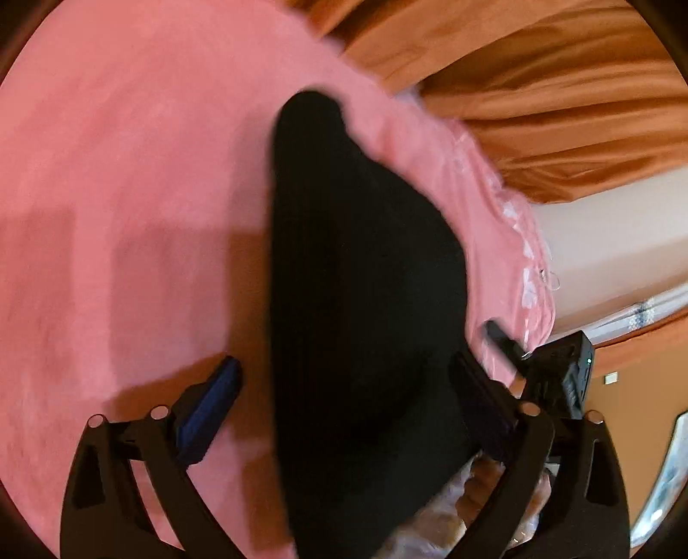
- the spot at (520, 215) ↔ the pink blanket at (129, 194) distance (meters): 1.037
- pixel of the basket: Basket not found.
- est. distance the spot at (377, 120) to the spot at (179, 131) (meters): 0.235
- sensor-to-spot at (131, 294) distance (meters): 0.078
